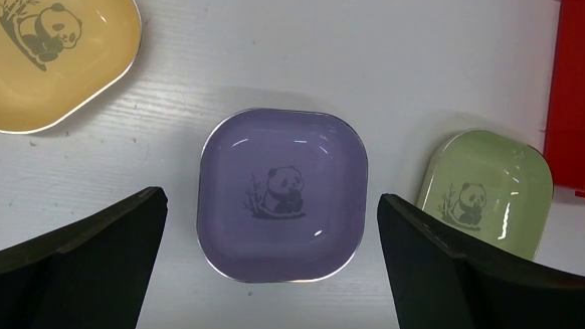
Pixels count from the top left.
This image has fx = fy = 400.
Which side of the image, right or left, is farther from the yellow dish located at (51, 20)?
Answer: right
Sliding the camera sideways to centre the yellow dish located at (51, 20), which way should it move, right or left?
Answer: left
